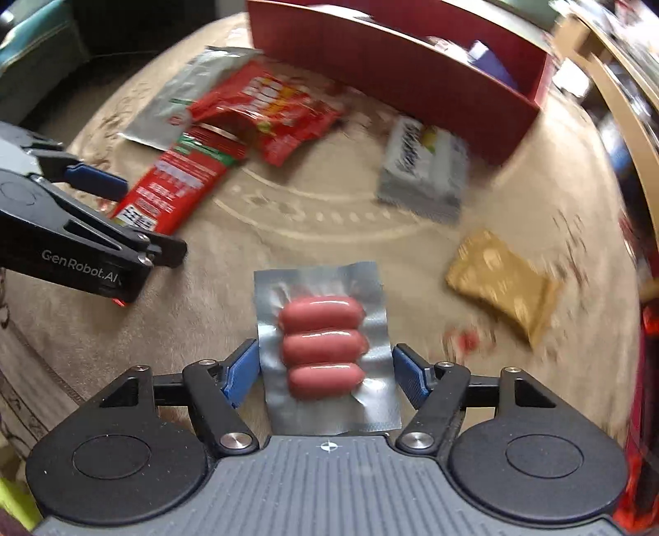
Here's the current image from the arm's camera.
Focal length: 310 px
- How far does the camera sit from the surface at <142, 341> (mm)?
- The camera is 154mm from the surface at <142, 341>.
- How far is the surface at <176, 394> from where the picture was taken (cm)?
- Depth: 8.2cm.
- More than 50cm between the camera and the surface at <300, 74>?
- no
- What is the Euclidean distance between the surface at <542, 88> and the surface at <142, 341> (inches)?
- About 12.7in.
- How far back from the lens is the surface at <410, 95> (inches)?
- The camera is 8.0in from the surface at <410, 95>.
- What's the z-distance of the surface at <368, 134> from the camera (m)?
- Roughly 0.210m from the viewpoint.
